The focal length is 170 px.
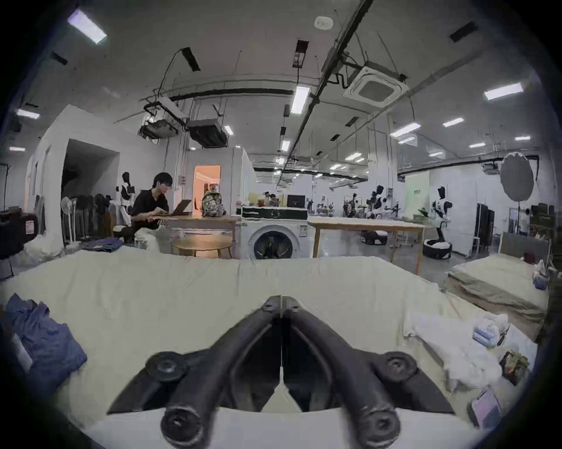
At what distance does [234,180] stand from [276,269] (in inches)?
234.62

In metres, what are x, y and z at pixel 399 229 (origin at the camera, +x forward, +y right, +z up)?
(1.551, 1.320, -0.050)

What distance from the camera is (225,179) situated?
6079 mm

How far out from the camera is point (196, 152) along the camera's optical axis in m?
5.837

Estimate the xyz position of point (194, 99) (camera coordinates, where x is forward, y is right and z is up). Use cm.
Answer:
(474.5, -339.0, 492.1)

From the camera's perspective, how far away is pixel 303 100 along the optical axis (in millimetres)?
3267

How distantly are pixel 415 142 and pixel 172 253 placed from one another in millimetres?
10309

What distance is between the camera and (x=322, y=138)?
8.648m

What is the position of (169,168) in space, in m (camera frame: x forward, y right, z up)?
(5.049, -4.151, 2.080)

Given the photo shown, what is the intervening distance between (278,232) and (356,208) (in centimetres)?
581.8

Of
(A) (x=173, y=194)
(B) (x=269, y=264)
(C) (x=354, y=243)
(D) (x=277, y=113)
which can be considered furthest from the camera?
(D) (x=277, y=113)

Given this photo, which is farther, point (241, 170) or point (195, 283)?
point (241, 170)

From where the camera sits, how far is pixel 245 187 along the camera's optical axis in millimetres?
7167

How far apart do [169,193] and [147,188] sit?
897mm

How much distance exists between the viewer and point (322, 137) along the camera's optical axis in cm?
862.8

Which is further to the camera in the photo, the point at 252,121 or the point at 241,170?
the point at 252,121

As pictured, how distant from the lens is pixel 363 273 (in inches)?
28.62

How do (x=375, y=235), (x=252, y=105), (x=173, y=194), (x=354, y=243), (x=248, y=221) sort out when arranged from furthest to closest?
(x=252, y=105) → (x=173, y=194) → (x=354, y=243) → (x=375, y=235) → (x=248, y=221)

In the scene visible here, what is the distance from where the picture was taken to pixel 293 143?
23.275ft

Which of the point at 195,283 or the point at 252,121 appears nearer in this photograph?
the point at 195,283

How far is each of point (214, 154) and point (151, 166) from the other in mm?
2523

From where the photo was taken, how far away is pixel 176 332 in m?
0.300

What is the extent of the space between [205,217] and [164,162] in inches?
213.44
